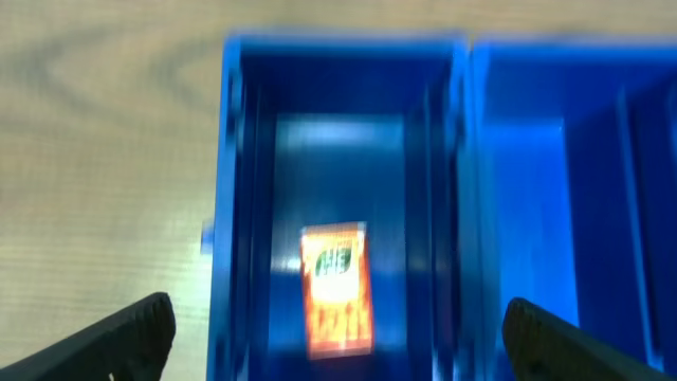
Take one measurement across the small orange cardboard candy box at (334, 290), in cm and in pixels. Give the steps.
True size ≈ 3.1 cm
Endpoints: (302, 293), (369, 288)
Size in pixels = √((369 − 302)² + (293 − 288)²) = 67 px
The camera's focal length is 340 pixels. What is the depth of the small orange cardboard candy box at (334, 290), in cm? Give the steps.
Depth = focal length × true size ÷ size in pixels = 340 × 3.1 ÷ 67 = 15.7 cm
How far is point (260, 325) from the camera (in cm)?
17.6
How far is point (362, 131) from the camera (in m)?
0.21
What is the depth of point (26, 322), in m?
0.20
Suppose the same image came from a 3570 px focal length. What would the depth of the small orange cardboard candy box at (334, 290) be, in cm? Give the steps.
Depth = focal length × true size ÷ size in pixels = 3570 × 3.1 ÷ 67 = 165.2 cm
